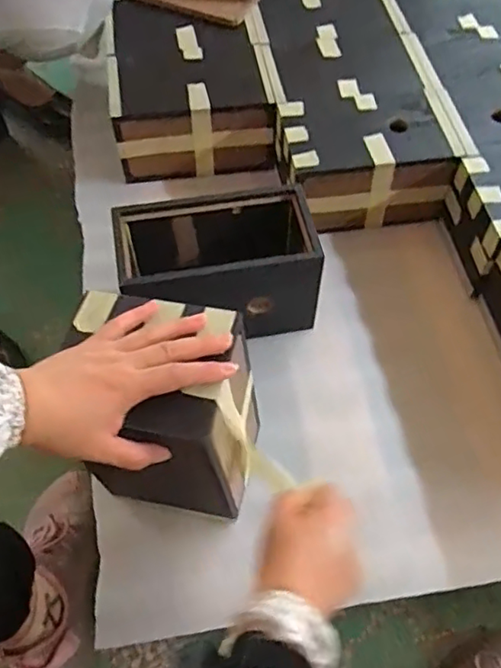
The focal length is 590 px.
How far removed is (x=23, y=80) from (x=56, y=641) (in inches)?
36.92

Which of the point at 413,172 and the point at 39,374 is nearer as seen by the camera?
the point at 39,374

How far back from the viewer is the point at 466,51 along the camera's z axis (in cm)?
87.0

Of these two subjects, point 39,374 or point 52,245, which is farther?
point 52,245

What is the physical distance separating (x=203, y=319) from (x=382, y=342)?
35.2 centimetres

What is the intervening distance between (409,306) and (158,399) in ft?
1.481

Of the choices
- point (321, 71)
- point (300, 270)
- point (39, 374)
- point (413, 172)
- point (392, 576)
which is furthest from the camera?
point (321, 71)

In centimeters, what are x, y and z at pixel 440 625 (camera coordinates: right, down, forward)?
(22.3, 34.2, 66.1)

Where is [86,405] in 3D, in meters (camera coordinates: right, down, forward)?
(-0.112, 0.050, 0.403)

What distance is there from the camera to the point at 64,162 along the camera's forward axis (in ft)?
3.641

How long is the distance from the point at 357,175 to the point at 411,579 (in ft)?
1.552

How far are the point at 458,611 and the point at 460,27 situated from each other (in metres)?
0.819

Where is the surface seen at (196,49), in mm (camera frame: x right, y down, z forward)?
(-75, -397, 858)

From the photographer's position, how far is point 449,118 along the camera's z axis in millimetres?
787

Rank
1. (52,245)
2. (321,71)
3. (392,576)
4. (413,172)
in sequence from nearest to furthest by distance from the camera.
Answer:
(392,576) → (413,172) → (321,71) → (52,245)

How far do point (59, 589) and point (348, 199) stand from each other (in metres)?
0.575

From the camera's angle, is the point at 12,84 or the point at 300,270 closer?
the point at 300,270

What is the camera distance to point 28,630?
57.2 centimetres

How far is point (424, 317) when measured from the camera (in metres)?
0.766

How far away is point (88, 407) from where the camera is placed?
1.326ft

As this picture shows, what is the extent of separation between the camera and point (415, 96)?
0.810m

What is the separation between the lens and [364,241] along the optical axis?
809 mm

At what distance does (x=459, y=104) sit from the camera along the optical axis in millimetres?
805
